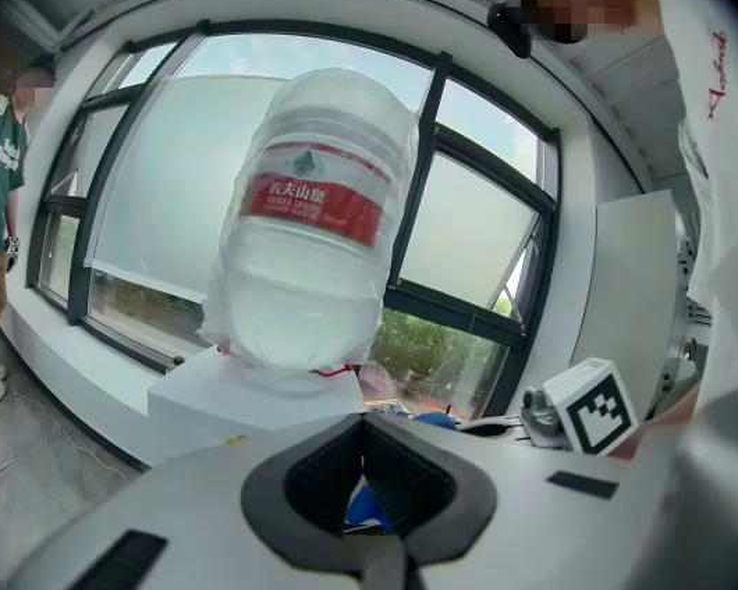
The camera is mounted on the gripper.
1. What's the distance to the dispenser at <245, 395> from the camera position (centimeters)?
The dispenser at <245, 395> lies at roughly 22.9 centimeters from the camera.
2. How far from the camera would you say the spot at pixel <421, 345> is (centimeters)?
In this image, the depth of the spot at pixel <421, 345> is roughly 113.3 centimeters.
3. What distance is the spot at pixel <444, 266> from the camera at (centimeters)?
The camera's distance to the spot at pixel <444, 266> comes out to 109.2 centimeters.
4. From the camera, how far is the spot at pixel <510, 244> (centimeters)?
Seen from the camera, the spot at pixel <510, 244> lies at a depth of 113.8 centimeters.
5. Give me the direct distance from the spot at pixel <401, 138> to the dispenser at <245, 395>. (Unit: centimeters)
Measured point to point, the spot at pixel <401, 138> and the dispenser at <245, 395> are 40.6 centimeters apart.
